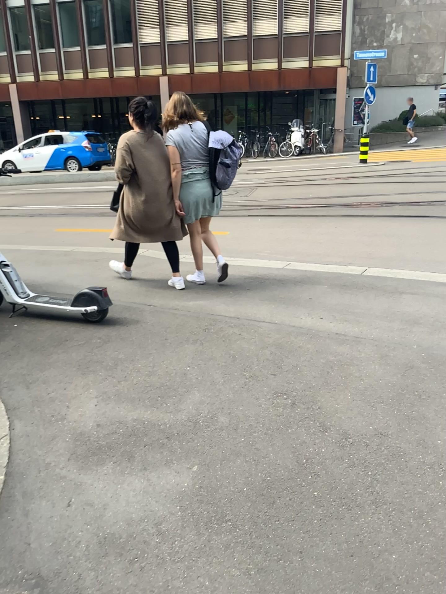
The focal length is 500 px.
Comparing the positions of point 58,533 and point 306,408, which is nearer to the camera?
point 58,533

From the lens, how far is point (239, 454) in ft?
7.26

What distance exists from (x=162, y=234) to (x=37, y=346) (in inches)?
59.4

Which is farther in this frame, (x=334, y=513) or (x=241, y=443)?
(x=241, y=443)

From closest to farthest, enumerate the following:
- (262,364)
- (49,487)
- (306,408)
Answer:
(49,487)
(306,408)
(262,364)

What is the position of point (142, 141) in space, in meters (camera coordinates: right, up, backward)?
(-0.69, 1.28, -4.27)

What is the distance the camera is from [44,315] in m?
3.97

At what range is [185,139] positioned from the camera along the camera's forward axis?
165 inches

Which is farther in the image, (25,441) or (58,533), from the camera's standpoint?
(25,441)

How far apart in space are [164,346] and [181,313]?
0.60 m

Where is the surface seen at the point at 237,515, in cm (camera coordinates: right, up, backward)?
(6, -85, -188)

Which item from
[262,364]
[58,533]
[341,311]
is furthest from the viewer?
[341,311]

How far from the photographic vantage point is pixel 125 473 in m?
2.12

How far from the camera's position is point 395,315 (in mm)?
3627

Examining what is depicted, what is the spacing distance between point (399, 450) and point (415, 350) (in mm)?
1035

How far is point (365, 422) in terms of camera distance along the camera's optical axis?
2391 mm

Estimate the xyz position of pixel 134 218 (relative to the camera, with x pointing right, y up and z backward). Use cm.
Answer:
(-77, 64, -439)

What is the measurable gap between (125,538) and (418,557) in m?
1.02

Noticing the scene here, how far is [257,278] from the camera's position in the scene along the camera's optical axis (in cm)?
470

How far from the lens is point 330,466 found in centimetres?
211

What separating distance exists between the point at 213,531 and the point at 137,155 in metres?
3.29

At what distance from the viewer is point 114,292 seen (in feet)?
14.7

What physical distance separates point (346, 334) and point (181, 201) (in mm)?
1861
